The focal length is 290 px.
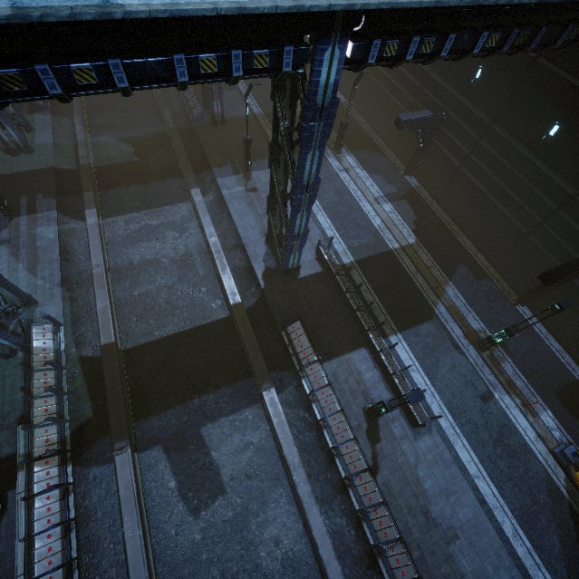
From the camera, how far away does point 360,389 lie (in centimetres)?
1425

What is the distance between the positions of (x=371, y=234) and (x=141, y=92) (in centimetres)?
2519

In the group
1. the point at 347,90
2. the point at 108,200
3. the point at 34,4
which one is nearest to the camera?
the point at 34,4

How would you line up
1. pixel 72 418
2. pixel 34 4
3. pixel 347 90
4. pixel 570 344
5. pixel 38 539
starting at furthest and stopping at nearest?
pixel 347 90
pixel 570 344
pixel 72 418
pixel 38 539
pixel 34 4

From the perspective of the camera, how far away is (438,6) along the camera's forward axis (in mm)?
7823

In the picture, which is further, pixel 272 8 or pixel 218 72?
pixel 218 72

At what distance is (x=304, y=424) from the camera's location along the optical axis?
13880 millimetres

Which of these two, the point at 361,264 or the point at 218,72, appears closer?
the point at 218,72

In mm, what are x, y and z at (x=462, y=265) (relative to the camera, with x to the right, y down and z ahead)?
(11213, -1589, 18816)

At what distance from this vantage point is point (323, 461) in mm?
13110

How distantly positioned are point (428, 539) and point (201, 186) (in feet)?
77.1

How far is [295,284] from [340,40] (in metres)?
11.2

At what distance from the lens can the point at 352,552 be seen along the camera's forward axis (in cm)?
1177

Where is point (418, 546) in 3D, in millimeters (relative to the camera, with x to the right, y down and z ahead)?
(5057, 10121, 11433)

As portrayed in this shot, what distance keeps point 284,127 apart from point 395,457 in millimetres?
14610

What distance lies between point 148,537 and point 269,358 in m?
8.62

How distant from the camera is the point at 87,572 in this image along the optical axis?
1041 centimetres

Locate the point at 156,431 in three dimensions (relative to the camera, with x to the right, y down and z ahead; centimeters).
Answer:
(-619, 660, 1346)

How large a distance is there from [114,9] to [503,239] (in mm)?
20831

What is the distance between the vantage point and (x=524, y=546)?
463 inches

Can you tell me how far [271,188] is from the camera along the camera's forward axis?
47.6 ft

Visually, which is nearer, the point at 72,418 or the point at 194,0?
the point at 194,0

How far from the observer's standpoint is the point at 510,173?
640 inches
